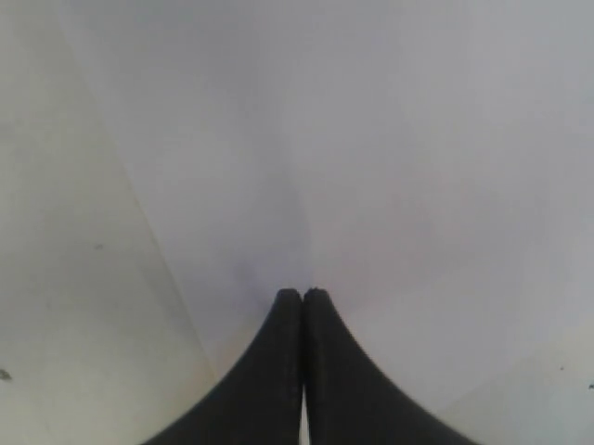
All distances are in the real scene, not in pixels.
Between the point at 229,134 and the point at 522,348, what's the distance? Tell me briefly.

It comes to 13.0cm.

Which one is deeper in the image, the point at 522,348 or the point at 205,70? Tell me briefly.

The point at 522,348 is farther.

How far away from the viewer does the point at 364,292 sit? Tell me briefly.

Looks like 13.6cm.

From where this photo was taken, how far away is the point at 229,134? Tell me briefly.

The point at 229,134 sits about 11.4cm away.

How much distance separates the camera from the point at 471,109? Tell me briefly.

The depth is 13.8cm.

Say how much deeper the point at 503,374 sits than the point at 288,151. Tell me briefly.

My estimate is 4.7cm.

